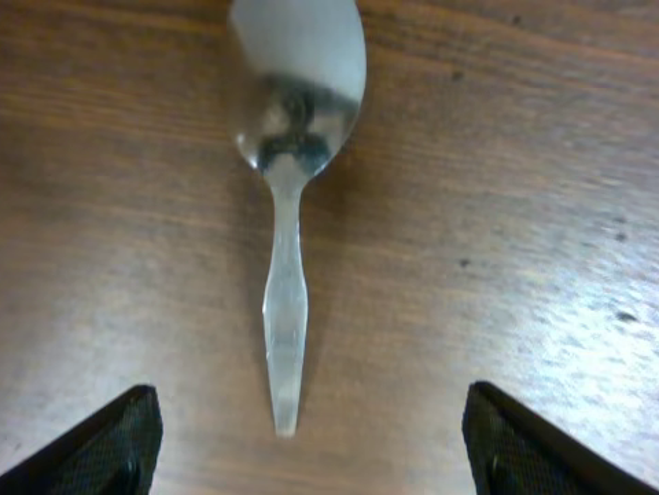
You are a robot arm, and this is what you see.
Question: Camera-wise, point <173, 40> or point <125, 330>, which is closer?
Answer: point <173, 40>

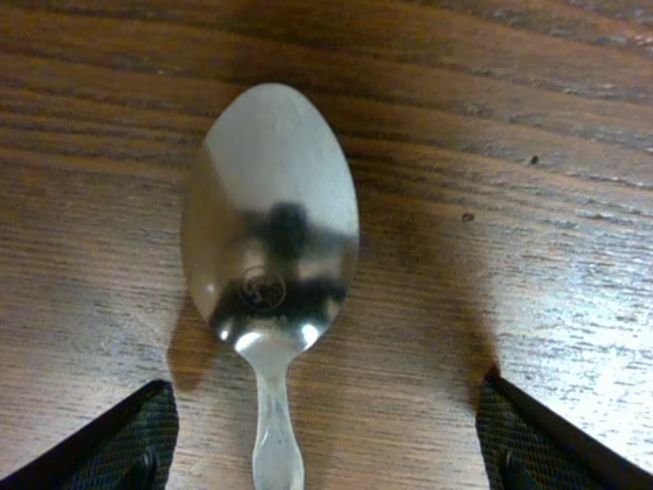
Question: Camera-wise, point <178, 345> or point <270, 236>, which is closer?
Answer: point <270, 236>

